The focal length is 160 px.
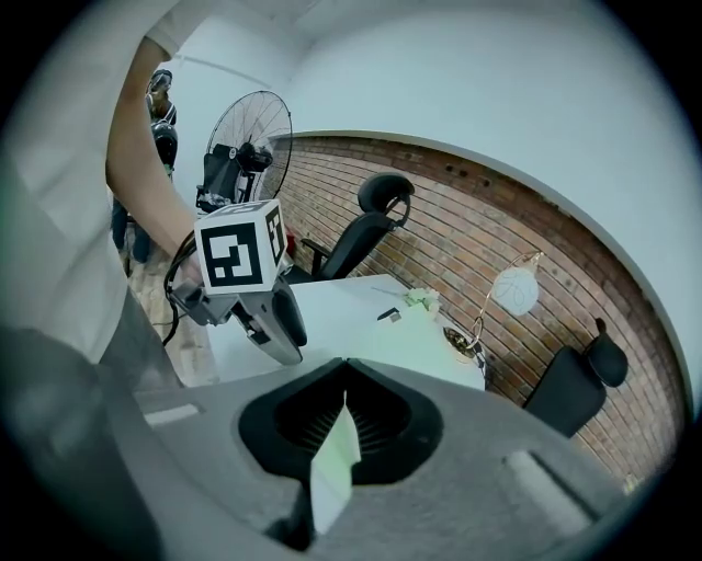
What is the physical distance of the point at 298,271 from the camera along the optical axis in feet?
3.634

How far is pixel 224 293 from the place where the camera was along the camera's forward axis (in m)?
0.123

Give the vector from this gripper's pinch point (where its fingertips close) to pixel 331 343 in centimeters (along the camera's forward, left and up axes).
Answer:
(23.0, 2.4, -8.7)

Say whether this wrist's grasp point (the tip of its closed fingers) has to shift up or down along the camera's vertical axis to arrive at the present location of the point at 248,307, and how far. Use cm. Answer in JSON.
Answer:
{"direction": "up", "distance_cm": 2.6}

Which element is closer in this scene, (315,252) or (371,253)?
(371,253)

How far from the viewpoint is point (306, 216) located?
1384mm

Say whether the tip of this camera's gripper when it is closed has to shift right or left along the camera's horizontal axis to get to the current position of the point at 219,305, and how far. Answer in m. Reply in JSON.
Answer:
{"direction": "left", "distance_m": 0.109}

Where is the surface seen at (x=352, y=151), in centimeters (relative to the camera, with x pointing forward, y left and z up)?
(100.9, -4.4, 89.5)

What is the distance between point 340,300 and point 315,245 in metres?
0.685

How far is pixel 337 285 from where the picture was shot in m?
0.555

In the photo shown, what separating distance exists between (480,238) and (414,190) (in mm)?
373

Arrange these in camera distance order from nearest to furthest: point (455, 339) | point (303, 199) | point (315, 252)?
point (455, 339) < point (315, 252) < point (303, 199)

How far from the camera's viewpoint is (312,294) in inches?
18.08

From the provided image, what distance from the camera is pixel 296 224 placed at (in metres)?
1.495

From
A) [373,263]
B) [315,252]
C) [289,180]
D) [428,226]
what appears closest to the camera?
[428,226]

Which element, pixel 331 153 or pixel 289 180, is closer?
pixel 331 153

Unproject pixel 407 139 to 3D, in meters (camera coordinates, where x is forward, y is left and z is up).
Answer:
(0.666, -0.308, 0.698)

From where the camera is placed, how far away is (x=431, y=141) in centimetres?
57.6

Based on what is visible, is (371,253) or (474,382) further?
(371,253)

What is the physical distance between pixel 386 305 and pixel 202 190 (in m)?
2.559

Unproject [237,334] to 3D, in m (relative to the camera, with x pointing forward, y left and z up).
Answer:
(0.260, 0.197, -0.104)

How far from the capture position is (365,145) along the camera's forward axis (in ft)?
3.068

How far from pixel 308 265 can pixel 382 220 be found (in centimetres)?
100.2

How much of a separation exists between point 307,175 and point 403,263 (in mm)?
1194

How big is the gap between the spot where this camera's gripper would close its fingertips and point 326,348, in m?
0.234

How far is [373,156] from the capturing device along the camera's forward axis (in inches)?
35.75

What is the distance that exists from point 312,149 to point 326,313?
1.590 metres
